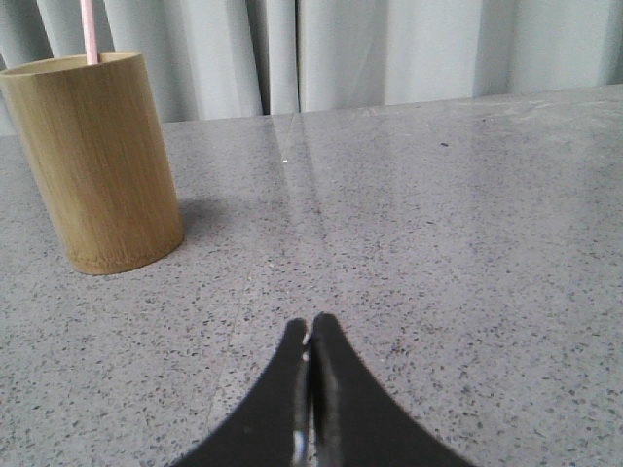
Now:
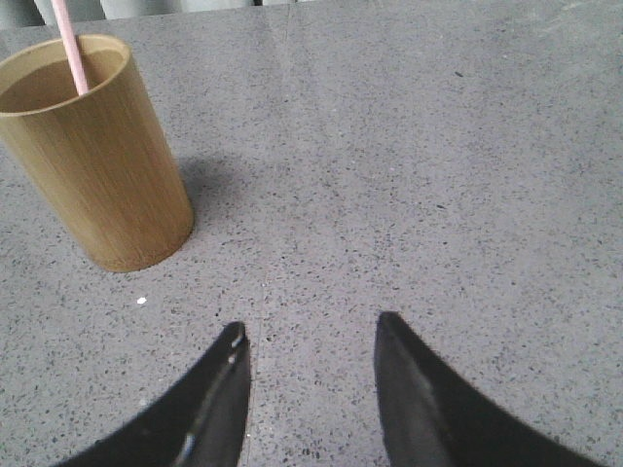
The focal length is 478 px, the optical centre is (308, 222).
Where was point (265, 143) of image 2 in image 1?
[261, 189]
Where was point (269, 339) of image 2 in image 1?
[246, 319]
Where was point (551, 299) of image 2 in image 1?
[550, 282]
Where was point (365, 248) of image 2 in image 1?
[354, 252]
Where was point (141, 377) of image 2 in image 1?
[101, 352]
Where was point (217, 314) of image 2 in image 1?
[194, 302]
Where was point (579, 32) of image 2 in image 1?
[553, 118]
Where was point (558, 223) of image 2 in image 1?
[550, 230]
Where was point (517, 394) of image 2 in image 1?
[521, 356]
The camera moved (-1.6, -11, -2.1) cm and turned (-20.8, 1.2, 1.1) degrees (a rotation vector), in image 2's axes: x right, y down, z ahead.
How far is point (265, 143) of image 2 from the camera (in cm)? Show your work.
Same point in image 1: (261, 189)
Lens distortion: small
Without the rotation = (261, 189) rotated by (20.8, -1.2, -1.1) degrees = (243, 2)
Disparity in y = 2 - 143 = -141 px
Pixels from centre = 2 - 222 = -220 px
Depth = (focal length · move down - pixels from centre · move ahead) / disparity = (478 · (-11) - (-220) · (-2.1)) / (-141) = (-5258 - 462) / (-141) = -5720 / (-141) = 40.6 cm
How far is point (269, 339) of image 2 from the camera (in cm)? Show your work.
Same point in image 1: (246, 319)
Lens distortion: small
Without the rotation = (246, 319) rotated by (20.8, -1.2, -1.1) degrees = (236, 145)
Disparity in y = 145 - 339 = -194 px
Pixels from centre = 145 - 222 = -77 px
Depth = (focal length · move down - pixels from centre · move ahead) / disparity = (478 · (-11) - (-77) · (-2.1)) / (-194) = (-5258 - 161.7) / (-194) = -5419.7 / (-194) = 27.9 cm
